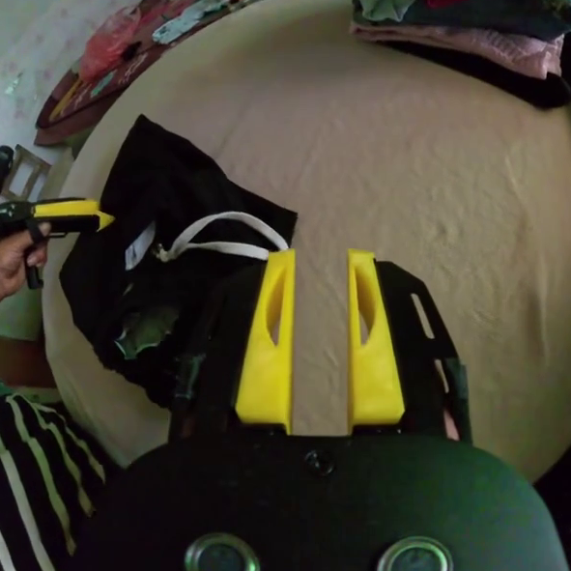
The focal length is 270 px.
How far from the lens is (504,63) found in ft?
0.610

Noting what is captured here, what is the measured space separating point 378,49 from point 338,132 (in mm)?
187

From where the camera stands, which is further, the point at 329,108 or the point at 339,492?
the point at 329,108

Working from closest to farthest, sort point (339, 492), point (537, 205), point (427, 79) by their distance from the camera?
point (339, 492)
point (537, 205)
point (427, 79)

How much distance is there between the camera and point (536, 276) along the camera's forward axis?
0.177m

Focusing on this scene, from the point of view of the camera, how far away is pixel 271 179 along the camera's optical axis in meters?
0.304

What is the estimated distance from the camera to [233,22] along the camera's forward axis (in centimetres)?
47.4

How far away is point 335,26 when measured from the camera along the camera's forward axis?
0.340 meters

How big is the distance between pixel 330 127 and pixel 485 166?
7.39 inches

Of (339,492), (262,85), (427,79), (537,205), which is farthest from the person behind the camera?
(262,85)

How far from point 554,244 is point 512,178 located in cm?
8.2

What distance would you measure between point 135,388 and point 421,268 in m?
0.367

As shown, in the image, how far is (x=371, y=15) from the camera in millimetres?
208

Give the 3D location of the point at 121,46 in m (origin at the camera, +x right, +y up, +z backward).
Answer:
(-0.954, 1.239, -0.957)

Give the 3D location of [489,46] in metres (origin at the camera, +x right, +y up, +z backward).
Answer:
(0.250, 0.297, -0.188)

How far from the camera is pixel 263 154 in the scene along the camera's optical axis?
31.9 cm

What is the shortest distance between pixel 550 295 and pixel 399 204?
0.173 metres

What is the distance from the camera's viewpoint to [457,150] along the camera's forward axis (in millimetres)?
227

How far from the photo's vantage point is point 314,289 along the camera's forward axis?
0.843 ft

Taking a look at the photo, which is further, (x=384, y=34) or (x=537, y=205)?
(x=384, y=34)

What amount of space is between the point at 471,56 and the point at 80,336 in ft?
2.384

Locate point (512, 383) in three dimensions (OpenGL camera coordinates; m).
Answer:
(0.189, -0.090, -0.171)
